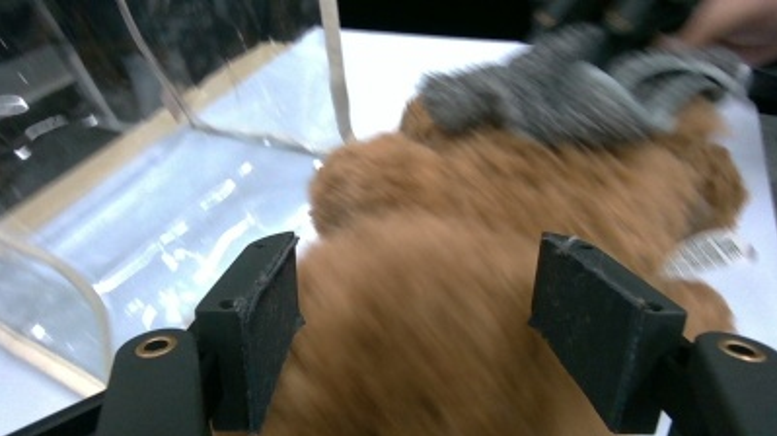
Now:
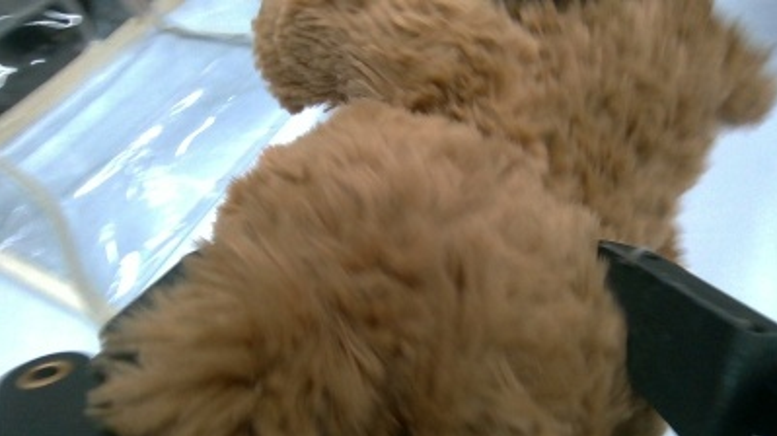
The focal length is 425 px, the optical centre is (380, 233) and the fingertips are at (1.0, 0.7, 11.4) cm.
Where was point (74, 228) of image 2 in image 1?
[110, 311]
